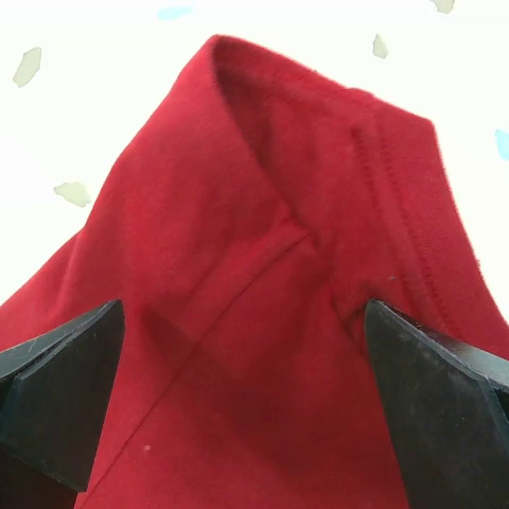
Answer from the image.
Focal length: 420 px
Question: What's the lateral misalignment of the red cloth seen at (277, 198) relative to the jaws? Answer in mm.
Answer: Right by 12 mm

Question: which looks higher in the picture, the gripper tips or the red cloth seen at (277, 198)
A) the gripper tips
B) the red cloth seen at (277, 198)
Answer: B) the red cloth seen at (277, 198)

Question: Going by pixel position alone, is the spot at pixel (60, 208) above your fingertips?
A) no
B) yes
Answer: B) yes

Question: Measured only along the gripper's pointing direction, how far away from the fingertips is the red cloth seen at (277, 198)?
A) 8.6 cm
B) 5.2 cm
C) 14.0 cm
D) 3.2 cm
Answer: D) 3.2 cm

